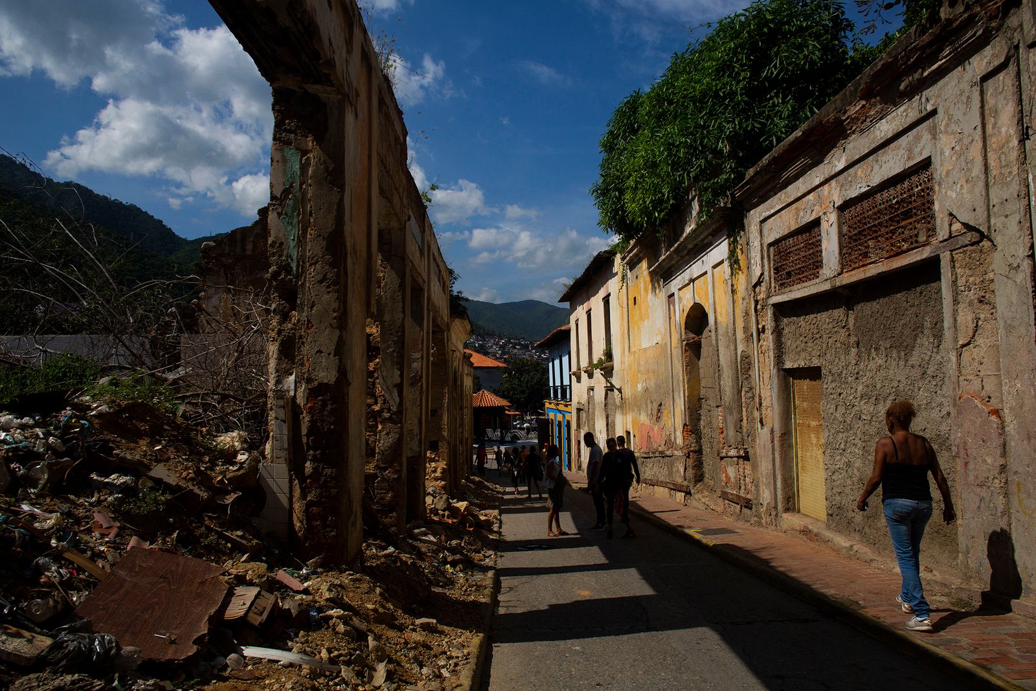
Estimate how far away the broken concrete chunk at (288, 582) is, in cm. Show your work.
Endpoints: (276, 572), (303, 590)
Physical span ≈ 20.3 cm
Apparent span = √((303 - 276)² + (590 - 572)²) = 32 px
Focal length ≈ 690 px
Depth = focal length × physical span / apparent span = 690 × 20.3 / 32 = 437.7 cm
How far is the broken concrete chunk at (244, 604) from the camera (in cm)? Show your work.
Endpoints: (249, 586), (228, 620)
Physical span ≈ 20.3 cm
Apparent span = √((249 - 228)² + (620 - 586)²) = 40 px
Depth = focal length × physical span / apparent span = 690 × 20.3 / 40 = 350.2 cm
